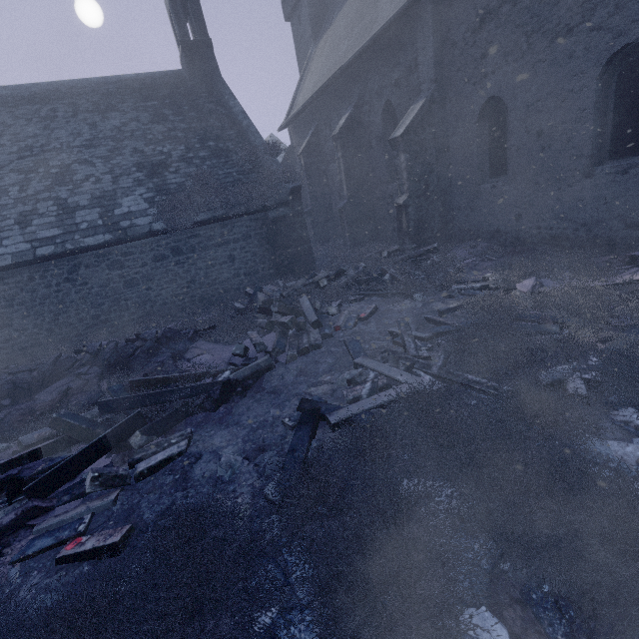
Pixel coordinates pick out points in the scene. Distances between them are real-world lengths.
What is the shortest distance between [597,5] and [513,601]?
9354mm

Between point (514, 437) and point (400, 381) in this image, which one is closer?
point (514, 437)

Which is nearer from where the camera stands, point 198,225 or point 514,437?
point 514,437

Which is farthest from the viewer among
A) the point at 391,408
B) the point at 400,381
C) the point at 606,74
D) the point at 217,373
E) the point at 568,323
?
the point at 606,74

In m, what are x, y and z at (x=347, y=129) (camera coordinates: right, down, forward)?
(1.15, -7.70, 12.93)

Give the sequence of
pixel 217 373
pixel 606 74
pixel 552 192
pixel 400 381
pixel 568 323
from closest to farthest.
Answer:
pixel 400 381
pixel 568 323
pixel 217 373
pixel 606 74
pixel 552 192

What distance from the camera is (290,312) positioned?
738 centimetres

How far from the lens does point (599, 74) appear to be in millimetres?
6172

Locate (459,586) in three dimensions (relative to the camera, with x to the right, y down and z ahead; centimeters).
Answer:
(89, 169, 203)

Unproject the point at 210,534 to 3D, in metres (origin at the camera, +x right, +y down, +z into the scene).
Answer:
(-0.97, 1.90, 2.82)

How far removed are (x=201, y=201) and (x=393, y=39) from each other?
7.95m

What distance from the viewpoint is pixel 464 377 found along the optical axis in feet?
14.0

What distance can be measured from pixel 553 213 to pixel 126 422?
32.1 feet

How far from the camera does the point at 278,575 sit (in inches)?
101

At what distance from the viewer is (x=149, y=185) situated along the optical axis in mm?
10484

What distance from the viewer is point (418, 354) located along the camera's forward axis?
4984 millimetres

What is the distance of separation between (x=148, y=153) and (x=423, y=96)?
9.31 metres

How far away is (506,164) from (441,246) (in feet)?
9.25

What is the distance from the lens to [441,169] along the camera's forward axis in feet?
32.9

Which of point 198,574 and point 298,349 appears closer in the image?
point 198,574

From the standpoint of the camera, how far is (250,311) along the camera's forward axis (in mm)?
8812

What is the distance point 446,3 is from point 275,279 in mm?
9078

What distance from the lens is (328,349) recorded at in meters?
6.19
